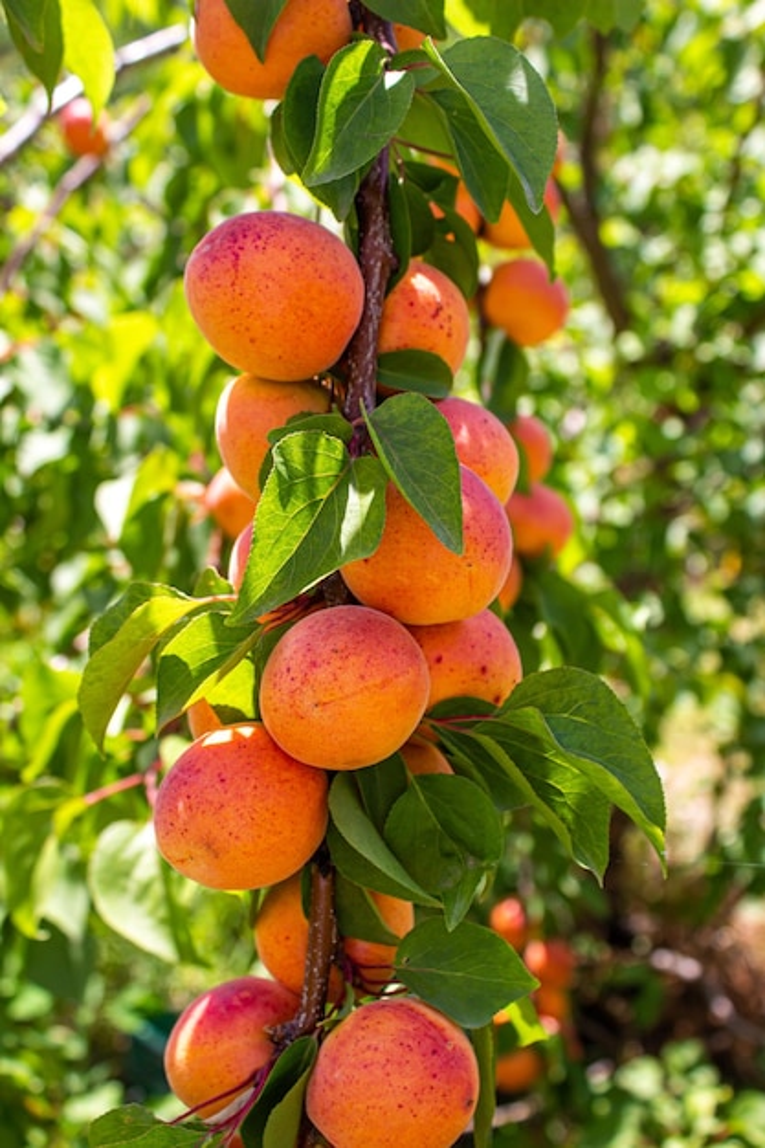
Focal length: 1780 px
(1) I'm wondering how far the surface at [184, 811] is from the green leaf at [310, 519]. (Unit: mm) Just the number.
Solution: 90
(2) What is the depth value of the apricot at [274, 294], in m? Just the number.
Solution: 0.500
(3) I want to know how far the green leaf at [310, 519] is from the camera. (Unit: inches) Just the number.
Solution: 18.1
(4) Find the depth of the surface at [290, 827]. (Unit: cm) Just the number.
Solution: 48.1
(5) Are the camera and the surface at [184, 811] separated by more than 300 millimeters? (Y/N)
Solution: Y
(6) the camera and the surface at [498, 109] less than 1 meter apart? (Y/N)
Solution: Y
